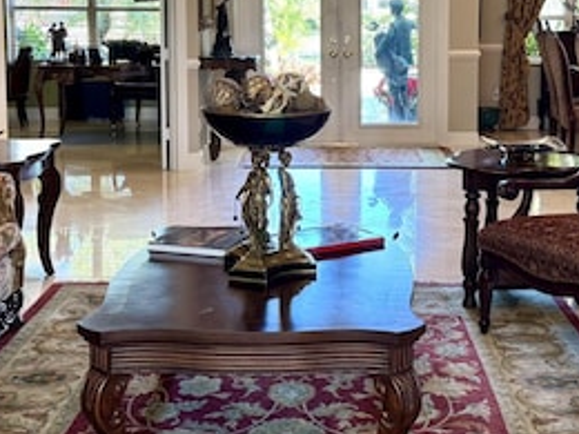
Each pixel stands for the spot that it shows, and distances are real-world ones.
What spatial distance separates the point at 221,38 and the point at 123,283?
16.6 feet

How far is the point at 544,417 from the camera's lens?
10.0 ft

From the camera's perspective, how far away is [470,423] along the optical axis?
3.02 m

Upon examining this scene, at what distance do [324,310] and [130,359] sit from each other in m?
0.53

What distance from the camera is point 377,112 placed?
27.5 feet

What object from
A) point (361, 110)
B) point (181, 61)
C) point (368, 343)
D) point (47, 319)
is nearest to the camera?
point (368, 343)

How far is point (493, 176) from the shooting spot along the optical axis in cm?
386

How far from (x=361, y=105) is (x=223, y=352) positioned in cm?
615

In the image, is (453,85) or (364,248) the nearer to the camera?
(364,248)

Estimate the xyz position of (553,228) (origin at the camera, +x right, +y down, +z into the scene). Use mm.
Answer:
(1017, 39, 3506)

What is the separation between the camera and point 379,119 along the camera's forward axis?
8.40m

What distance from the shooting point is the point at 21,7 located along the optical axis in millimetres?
10618

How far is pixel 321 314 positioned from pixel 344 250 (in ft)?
1.84

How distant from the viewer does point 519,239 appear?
3.50 m

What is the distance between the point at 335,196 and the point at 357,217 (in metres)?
0.57

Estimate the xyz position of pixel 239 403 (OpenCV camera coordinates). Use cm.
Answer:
(-17, 62, 320)

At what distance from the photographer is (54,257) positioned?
501cm

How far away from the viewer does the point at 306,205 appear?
605cm

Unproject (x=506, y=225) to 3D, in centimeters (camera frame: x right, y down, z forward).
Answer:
(87, 3, 364)

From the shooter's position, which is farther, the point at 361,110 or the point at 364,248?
the point at 361,110

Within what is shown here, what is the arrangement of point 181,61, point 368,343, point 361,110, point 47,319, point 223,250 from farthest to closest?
point 361,110
point 181,61
point 47,319
point 223,250
point 368,343

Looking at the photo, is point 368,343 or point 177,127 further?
point 177,127

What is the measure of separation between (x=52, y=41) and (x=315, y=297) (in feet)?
28.2
